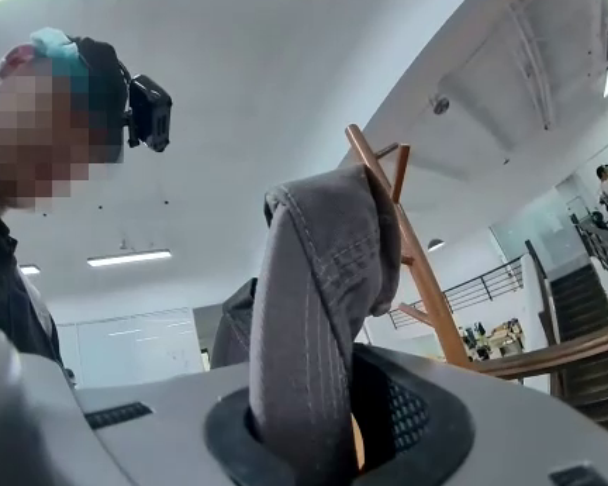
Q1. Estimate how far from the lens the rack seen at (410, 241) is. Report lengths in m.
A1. 0.295

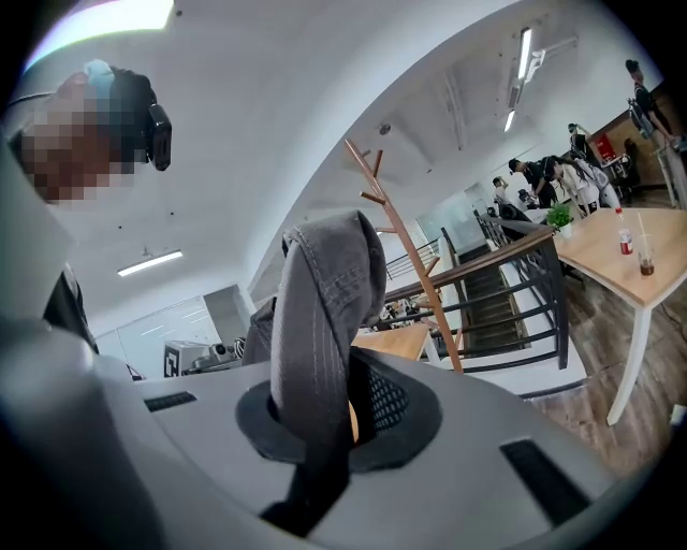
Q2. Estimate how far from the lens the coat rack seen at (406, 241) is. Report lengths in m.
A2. 0.502

